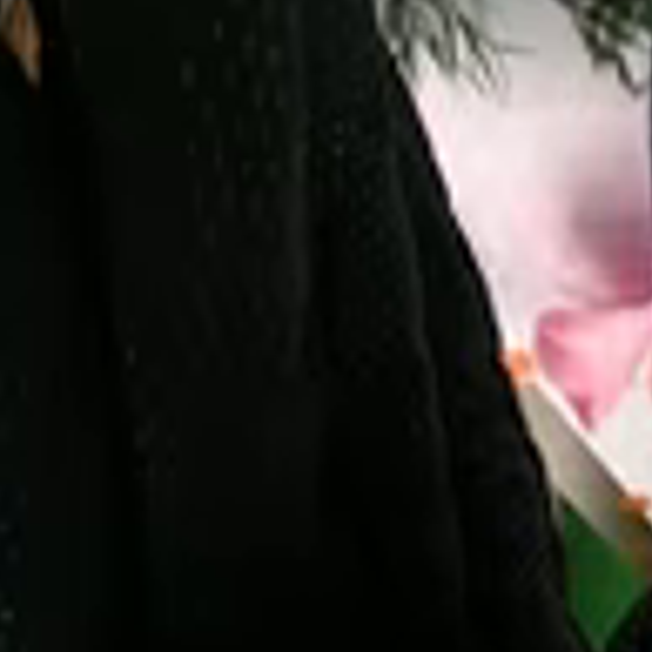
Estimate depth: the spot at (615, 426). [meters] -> 0.280 meters
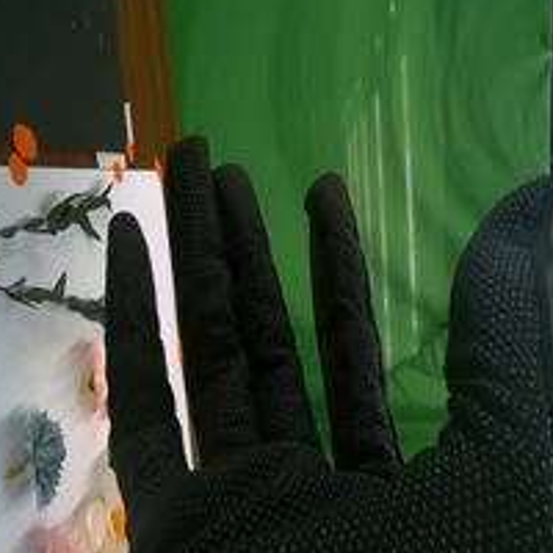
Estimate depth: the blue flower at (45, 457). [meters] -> 0.193 meters
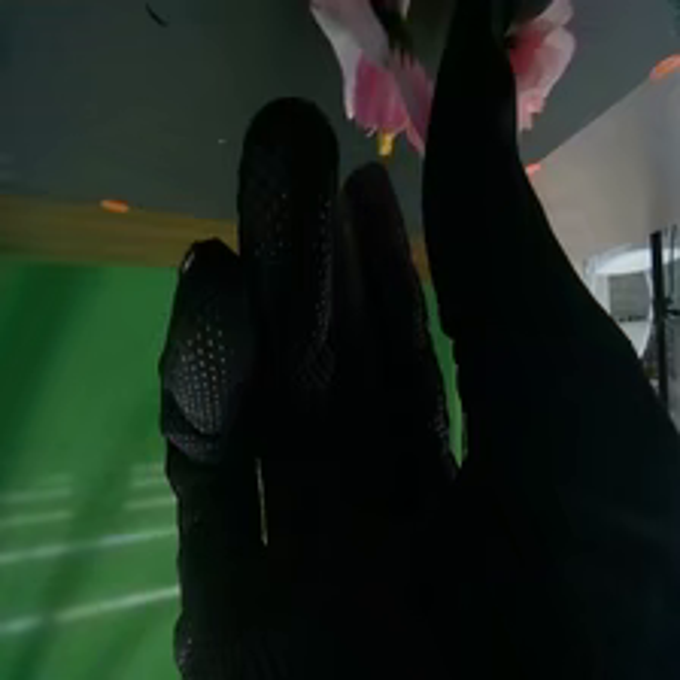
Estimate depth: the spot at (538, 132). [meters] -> 0.217 meters
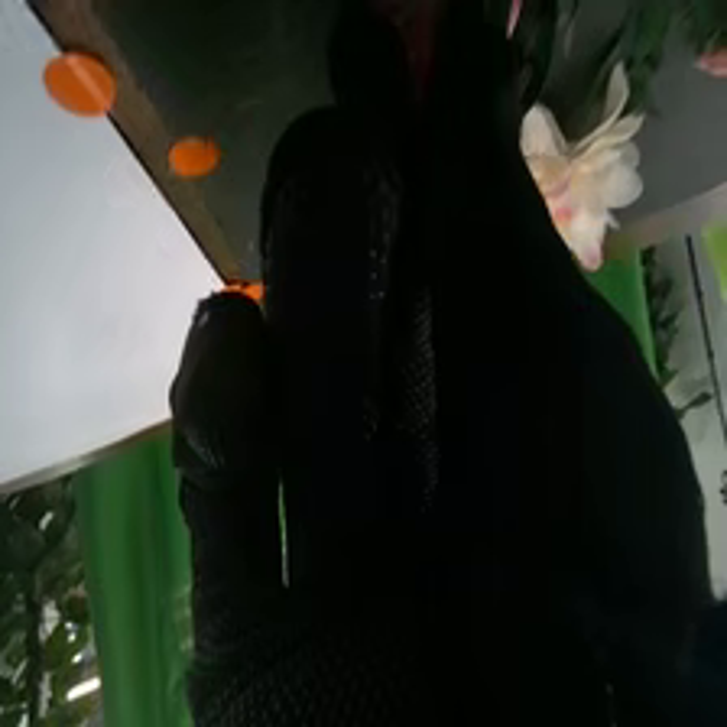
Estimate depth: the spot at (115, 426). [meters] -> 0.319 meters
